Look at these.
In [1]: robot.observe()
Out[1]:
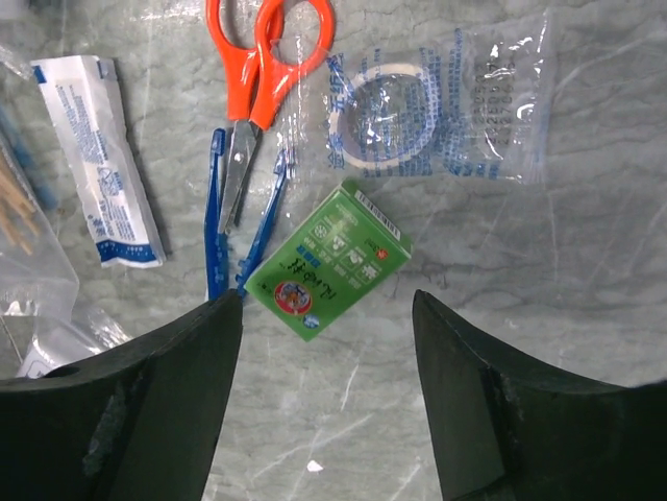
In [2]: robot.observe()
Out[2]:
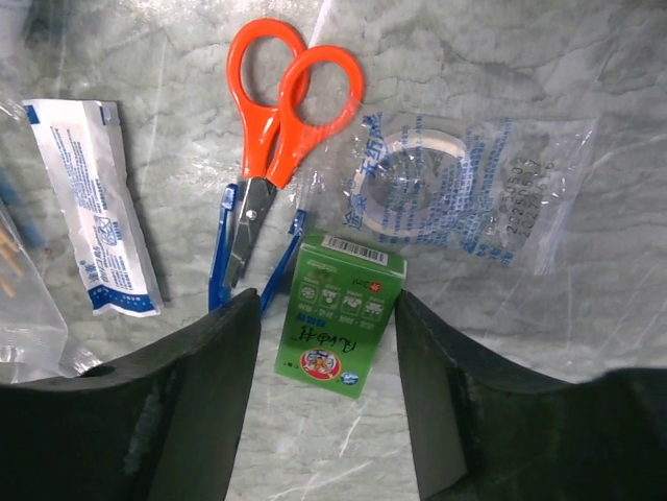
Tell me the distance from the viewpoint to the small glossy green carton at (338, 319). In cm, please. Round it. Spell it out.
Fourteen centimetres.
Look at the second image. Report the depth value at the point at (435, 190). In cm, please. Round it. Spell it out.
Thirteen centimetres.
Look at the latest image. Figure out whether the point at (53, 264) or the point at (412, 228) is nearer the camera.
The point at (412, 228).
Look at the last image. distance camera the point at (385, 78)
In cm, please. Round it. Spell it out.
Twelve centimetres.
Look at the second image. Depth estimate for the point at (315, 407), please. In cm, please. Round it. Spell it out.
Nineteen centimetres.
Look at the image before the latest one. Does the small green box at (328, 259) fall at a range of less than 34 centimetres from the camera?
Yep.
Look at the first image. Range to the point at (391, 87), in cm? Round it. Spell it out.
Thirteen centimetres.
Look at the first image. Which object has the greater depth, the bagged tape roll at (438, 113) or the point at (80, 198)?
The point at (80, 198).
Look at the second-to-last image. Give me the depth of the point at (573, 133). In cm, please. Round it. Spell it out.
Thirteen centimetres.
